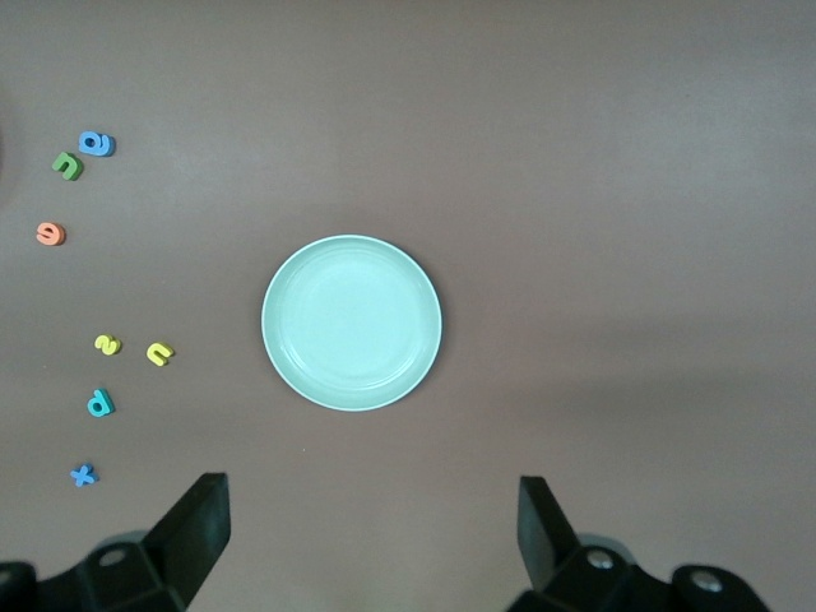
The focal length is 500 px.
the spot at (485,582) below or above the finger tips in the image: Below.
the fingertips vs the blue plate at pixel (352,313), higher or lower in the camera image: Lower.
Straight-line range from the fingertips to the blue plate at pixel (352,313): 40.8 centimetres.
